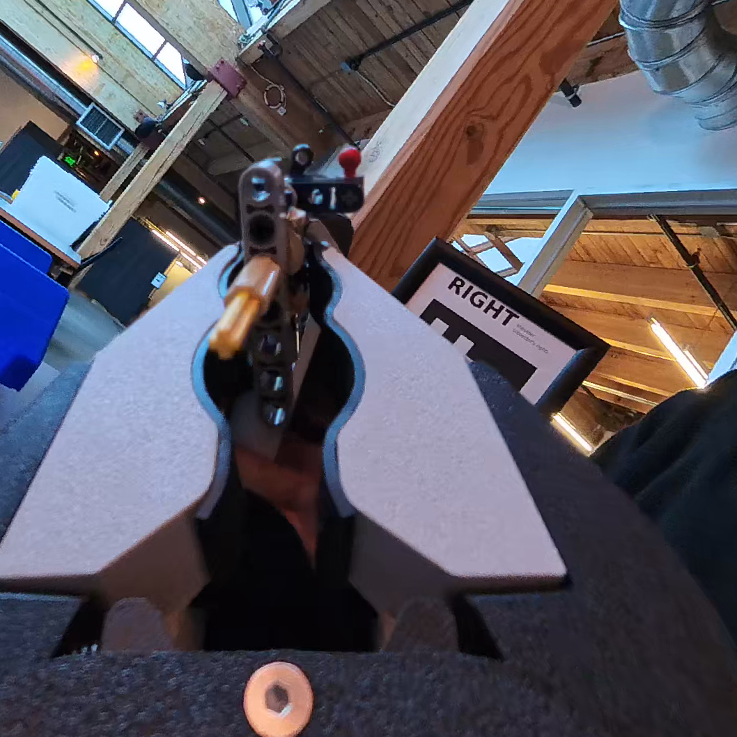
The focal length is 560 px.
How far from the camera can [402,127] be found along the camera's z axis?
95.1 cm

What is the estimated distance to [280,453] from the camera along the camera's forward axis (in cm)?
23.6

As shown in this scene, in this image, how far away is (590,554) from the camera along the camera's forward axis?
74 millimetres

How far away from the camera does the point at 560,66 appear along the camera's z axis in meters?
1.011

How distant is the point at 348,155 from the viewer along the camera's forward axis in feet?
0.431

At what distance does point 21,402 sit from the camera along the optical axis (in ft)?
1.377

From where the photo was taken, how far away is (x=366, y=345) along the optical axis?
101 mm

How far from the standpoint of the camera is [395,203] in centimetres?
90.6

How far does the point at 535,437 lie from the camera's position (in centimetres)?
8.8
